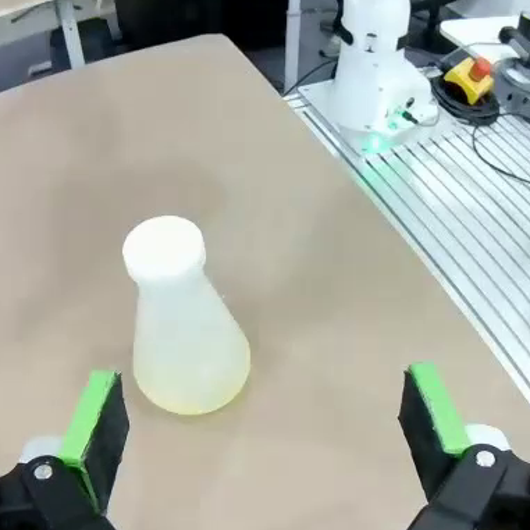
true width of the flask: 69 millimetres
